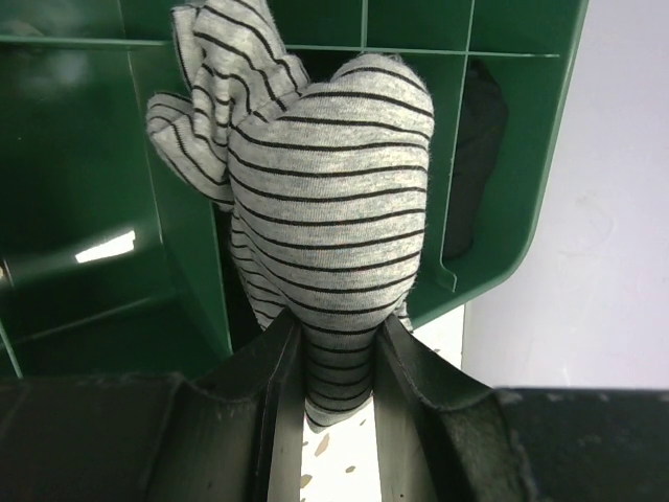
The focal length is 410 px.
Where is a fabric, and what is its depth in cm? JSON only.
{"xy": [317, 166], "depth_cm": 9.7}
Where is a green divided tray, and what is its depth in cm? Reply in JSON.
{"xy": [117, 282], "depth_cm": 18.2}
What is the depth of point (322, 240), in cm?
10.2
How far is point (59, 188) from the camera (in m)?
0.156
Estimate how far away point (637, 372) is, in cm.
33.5
